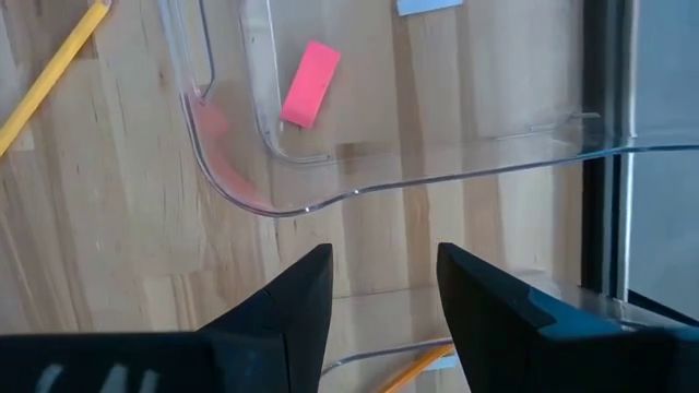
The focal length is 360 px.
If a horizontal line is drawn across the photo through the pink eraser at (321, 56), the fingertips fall below it.
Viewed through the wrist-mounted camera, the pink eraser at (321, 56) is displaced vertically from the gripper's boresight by 0.061 meters up.
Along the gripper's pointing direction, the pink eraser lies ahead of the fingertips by 0.144 meters.
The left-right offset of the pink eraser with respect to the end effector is 0.032 meters to the left.
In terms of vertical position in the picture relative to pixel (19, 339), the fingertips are further up.
